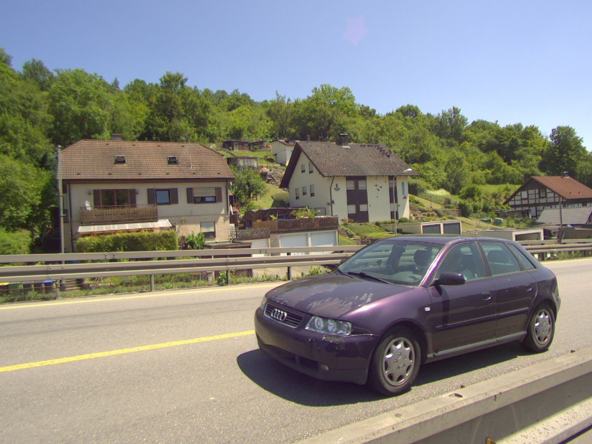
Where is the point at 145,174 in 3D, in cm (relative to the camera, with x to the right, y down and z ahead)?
(-1152, -352, 2840)

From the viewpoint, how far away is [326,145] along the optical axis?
48681 millimetres

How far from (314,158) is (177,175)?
19.8m

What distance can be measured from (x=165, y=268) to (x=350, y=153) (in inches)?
1654

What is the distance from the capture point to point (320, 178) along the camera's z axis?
147 feet

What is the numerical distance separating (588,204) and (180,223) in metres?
54.5

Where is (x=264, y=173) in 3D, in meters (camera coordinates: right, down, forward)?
(-5.22, -7.63, 62.30)

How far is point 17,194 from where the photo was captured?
2562 cm

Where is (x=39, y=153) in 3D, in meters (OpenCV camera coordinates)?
(-25.85, -6.60, 36.78)

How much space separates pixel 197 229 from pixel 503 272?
28.2 m

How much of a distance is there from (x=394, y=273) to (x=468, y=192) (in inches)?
2899

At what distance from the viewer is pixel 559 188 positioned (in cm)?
6291

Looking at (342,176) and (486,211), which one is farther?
(486,211)

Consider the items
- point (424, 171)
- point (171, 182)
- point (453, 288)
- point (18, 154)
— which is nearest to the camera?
point (453, 288)

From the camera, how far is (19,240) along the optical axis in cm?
2298

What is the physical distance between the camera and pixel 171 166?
3016 cm

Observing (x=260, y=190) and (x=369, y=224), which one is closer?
(x=369, y=224)

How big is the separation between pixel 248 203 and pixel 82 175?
60.1ft

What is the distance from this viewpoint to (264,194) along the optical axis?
53392mm

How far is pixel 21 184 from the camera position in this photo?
26010 mm

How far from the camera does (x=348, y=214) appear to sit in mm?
45419

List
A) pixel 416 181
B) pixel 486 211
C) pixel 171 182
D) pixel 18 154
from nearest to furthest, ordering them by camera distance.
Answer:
pixel 171 182
pixel 18 154
pixel 486 211
pixel 416 181
